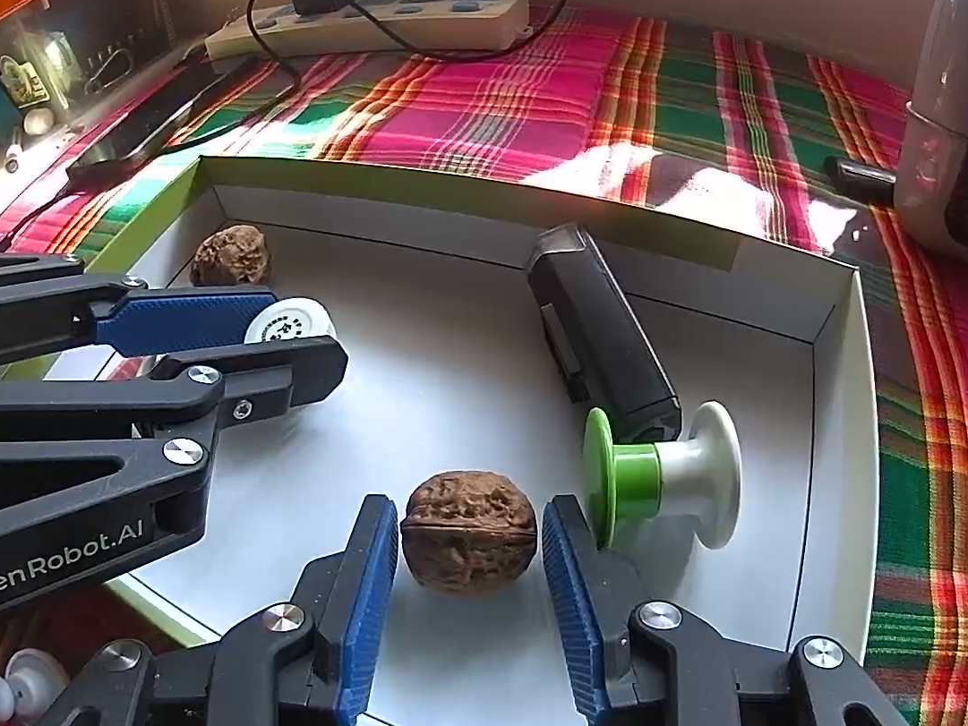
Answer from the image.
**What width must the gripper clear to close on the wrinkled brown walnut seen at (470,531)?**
3 centimetres

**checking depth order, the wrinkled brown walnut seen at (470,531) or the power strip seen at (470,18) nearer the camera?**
The wrinkled brown walnut is nearer the lens.

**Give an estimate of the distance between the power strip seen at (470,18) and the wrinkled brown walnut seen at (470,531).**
Roughly 32 centimetres.

